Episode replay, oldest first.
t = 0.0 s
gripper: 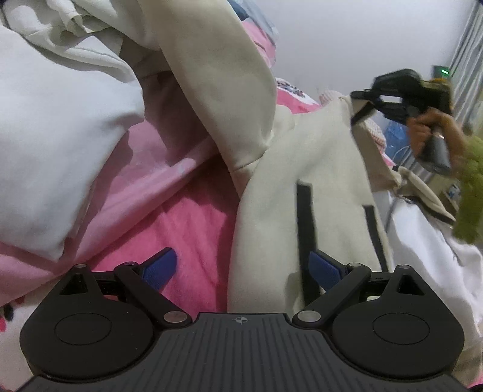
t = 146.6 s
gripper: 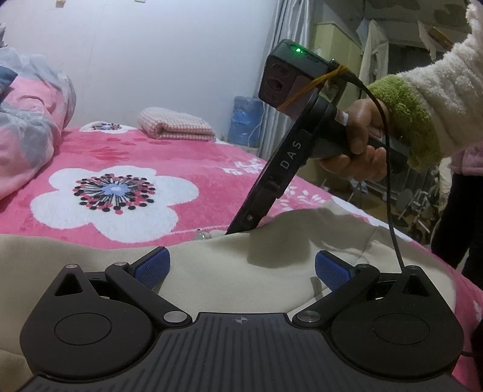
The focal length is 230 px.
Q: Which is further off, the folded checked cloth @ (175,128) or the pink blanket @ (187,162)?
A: the folded checked cloth
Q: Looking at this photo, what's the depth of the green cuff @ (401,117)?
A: 7.6 in
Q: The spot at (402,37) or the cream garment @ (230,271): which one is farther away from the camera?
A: the spot at (402,37)
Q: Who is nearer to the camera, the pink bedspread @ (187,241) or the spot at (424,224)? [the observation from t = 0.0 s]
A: the pink bedspread @ (187,241)
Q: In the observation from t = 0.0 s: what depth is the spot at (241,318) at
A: 2.5 in
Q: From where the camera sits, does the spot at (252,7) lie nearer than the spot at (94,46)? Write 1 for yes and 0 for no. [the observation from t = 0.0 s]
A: 0
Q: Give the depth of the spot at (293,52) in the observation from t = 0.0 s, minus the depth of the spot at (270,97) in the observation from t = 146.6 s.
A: 40.3 in
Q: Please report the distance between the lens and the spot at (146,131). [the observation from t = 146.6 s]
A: 27.9 in
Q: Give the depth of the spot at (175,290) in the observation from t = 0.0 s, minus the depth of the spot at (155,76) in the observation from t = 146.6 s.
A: -47.5 in
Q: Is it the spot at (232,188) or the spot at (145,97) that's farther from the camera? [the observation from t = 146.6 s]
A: the spot at (145,97)
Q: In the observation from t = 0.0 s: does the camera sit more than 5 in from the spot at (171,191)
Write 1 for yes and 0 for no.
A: 1
